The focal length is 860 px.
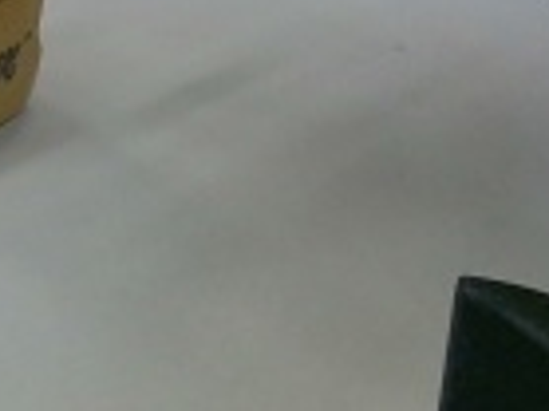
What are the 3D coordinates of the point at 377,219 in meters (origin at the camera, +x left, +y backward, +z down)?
(-0.037, -0.346, 0.006)

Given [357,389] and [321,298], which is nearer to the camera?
[357,389]

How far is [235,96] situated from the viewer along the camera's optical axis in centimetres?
38.4

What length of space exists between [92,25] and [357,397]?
0.218 metres

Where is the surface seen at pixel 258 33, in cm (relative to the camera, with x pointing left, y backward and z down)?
(1.0, -43.4, -8.3)

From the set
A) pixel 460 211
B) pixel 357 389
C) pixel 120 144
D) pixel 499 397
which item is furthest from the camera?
pixel 460 211

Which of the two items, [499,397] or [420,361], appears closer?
[499,397]

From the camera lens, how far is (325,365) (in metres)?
0.277

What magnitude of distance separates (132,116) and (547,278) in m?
0.170

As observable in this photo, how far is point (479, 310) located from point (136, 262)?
7.82 inches

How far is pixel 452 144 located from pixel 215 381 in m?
0.192

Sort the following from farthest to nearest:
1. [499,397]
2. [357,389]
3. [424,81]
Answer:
[424,81], [357,389], [499,397]

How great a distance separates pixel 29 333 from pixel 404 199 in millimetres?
173

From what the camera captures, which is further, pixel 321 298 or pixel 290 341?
pixel 321 298

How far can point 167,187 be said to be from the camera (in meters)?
0.321

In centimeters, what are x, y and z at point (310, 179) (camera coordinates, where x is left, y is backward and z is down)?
(-1.2, -35.2, -1.0)

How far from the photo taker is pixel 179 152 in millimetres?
341

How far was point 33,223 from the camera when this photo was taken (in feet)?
0.930

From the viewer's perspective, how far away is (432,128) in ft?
1.353

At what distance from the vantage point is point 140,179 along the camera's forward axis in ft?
1.047

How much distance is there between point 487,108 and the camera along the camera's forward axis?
1.446 feet

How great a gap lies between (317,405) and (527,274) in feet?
0.397

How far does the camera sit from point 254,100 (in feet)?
1.268
